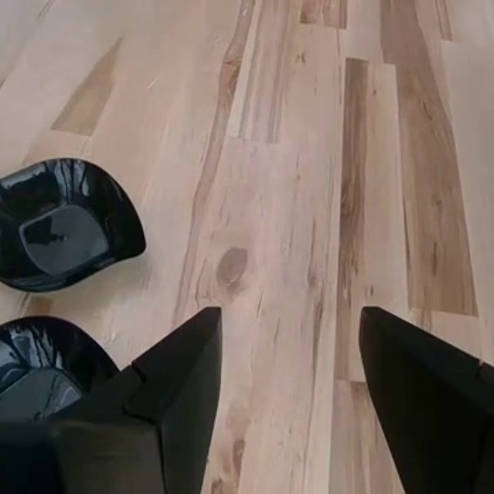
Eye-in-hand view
Operator: Is the glossy black leaf-shaped mini plate located at column 52, row 221 on the left or right of the gripper as seen in the photo? Tell me briefly.
Robot: Left for the glossy black leaf-shaped mini plate located at column 52, row 221.
Operator: Along the gripper's forward direction, how far do the fingertips have left to the glossy black leaf-shaped mini plate located at column 52, row 221? Tell me briefly.
Robot: The glossy black leaf-shaped mini plate located at column 52, row 221 is 0.169 metres ahead.
